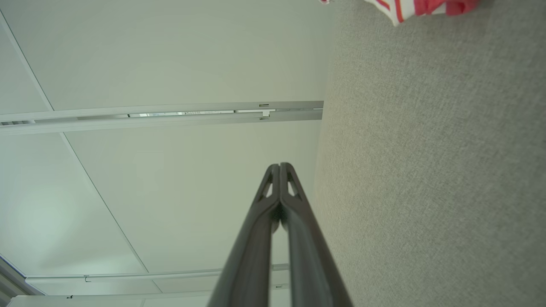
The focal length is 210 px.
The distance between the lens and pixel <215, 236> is 1.087 m.
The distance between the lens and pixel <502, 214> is 0.114 m.
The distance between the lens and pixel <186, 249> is 1.119 m.
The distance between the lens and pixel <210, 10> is 0.615 m.
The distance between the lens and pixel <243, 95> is 0.750 m.
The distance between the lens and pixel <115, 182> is 0.882 m.
